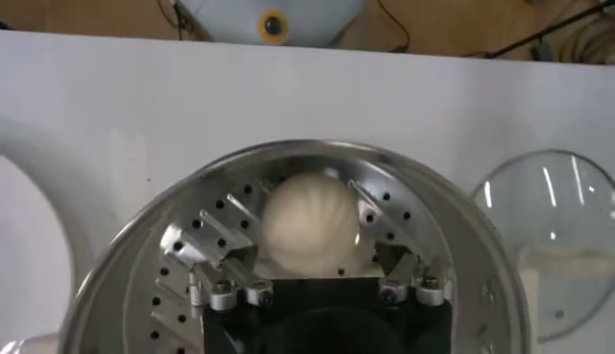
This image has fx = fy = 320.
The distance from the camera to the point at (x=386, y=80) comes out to 40.9 centimeters.
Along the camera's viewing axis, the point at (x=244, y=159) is 18.1 centimeters out.
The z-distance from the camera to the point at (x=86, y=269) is 37.9 centimeters.
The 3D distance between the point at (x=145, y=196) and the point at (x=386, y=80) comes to 33.4 centimeters.
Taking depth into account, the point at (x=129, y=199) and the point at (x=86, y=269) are 10.0 centimeters apart.
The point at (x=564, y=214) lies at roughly 47.0 centimeters from the camera.
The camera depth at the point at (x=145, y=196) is 38.0 centimeters.
